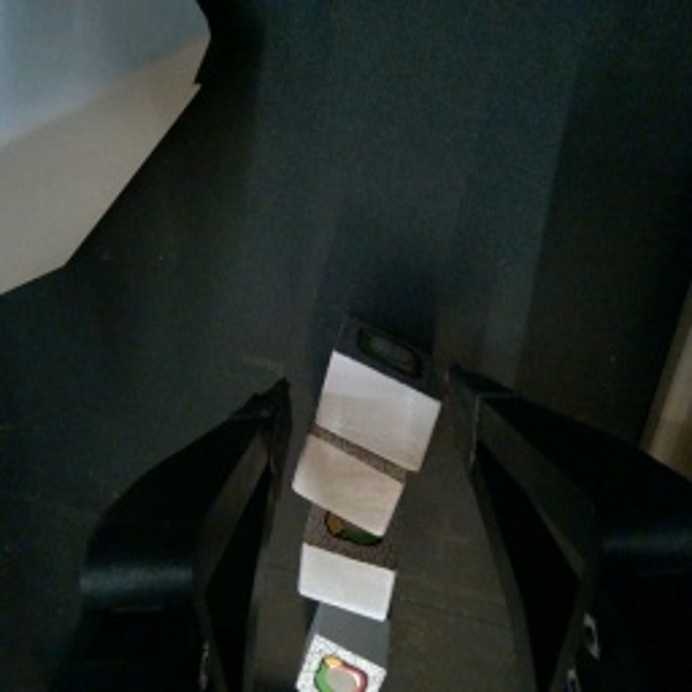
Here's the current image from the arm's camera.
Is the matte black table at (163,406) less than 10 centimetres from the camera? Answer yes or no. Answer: No.
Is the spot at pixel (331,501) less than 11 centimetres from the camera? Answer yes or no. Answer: No.
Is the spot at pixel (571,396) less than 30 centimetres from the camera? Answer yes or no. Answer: Yes.
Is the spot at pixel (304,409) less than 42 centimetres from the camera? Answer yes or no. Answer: Yes.
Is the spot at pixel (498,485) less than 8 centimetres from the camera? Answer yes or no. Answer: No.
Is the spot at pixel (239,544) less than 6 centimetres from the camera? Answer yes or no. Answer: No.
